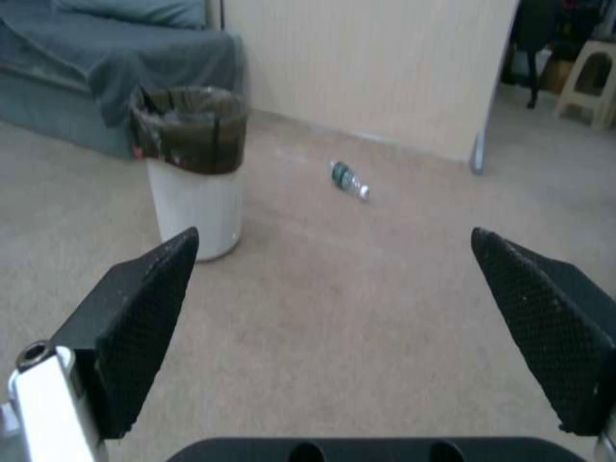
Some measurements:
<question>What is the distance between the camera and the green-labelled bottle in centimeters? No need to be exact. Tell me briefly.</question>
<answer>The distance between the lens and the green-labelled bottle is 104 cm.</answer>
